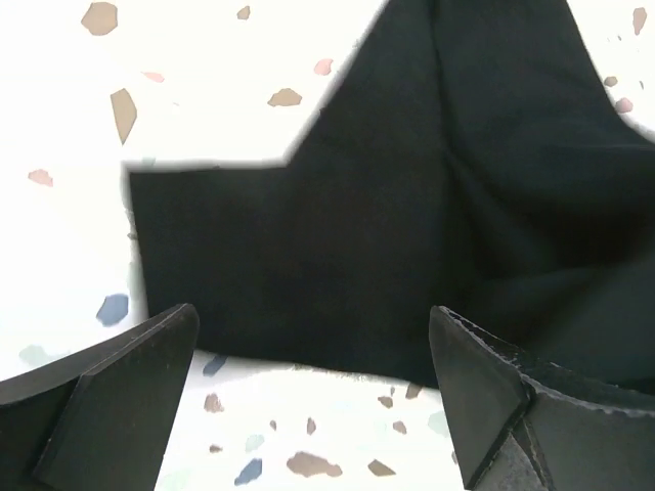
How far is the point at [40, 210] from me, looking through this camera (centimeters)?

17.3 cm

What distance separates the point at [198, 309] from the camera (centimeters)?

19.1 cm

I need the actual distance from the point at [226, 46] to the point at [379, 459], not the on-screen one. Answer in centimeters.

23.4 cm

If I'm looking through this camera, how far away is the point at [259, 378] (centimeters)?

20.0 cm

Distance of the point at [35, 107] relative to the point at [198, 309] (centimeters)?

11.4 cm

